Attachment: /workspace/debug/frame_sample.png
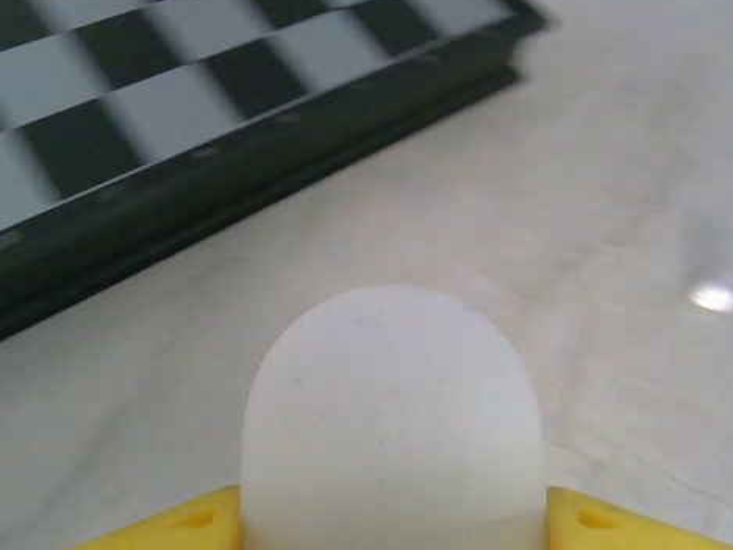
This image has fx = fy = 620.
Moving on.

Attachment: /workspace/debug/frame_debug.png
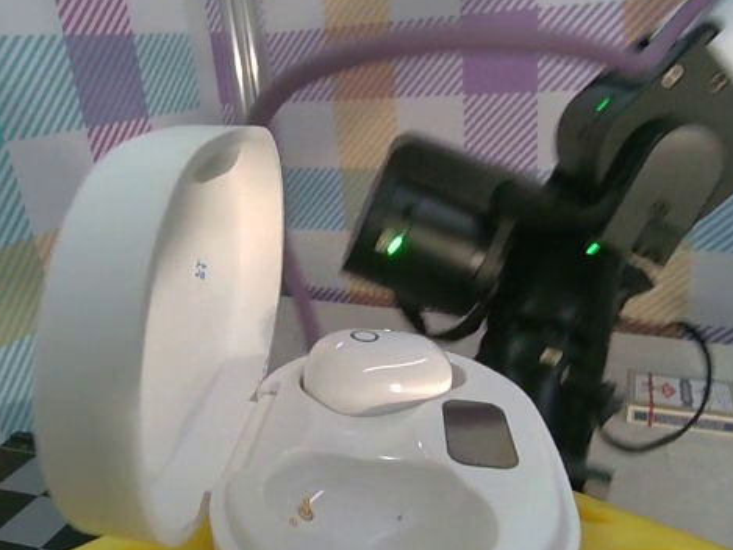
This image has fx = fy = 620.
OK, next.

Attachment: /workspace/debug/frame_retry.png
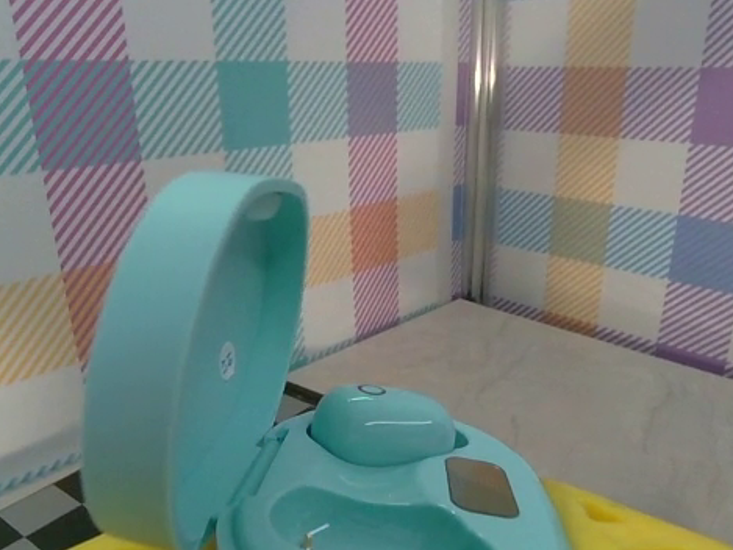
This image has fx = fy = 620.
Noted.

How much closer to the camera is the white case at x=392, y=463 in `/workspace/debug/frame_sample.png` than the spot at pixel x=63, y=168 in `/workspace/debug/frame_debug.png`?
54.2 cm
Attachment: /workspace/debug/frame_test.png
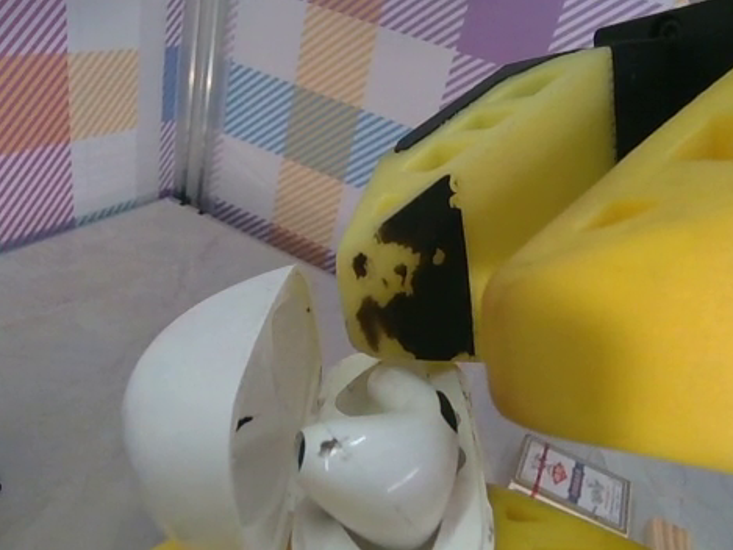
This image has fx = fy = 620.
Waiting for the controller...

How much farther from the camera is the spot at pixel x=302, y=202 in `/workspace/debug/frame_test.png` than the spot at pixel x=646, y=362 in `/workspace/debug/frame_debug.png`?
16.8 cm
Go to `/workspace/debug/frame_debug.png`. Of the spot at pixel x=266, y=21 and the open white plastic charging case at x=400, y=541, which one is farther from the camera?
The spot at pixel x=266, y=21
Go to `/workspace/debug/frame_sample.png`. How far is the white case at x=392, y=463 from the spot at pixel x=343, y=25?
26.8 cm
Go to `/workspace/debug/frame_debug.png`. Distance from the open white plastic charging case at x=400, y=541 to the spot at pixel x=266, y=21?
84.3 cm
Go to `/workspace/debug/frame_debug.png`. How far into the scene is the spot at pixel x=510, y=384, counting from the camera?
8.6 cm
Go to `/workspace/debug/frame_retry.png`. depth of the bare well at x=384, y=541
6.8 cm
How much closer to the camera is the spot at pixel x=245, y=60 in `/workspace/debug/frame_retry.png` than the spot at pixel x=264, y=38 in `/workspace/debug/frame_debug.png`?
18.4 cm
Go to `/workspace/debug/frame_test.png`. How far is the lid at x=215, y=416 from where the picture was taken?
5.4 cm
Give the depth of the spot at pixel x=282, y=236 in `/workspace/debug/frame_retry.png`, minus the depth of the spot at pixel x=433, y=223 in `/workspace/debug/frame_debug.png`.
-16.0 cm
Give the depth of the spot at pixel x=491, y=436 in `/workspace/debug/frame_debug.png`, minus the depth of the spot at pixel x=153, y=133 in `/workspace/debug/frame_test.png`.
-66.7 cm
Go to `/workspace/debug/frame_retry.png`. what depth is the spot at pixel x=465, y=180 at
94.0 cm
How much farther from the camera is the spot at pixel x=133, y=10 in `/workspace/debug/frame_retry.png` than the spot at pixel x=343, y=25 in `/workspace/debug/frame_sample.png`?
24.9 cm
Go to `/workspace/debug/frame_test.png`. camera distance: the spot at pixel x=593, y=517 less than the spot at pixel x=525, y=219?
No
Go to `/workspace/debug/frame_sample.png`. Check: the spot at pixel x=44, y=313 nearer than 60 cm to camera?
Yes
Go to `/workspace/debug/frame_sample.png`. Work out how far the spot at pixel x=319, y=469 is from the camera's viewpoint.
7.6 cm
